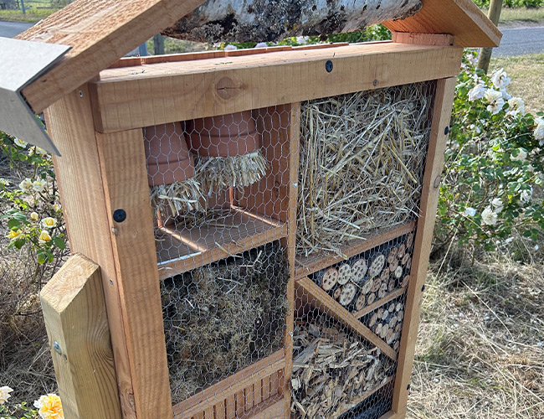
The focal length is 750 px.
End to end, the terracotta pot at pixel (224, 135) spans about 109 mm.
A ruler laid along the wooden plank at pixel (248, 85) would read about 577 mm.
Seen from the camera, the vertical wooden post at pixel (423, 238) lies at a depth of 1595 mm.
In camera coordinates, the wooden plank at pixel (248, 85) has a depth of 1162 mm.
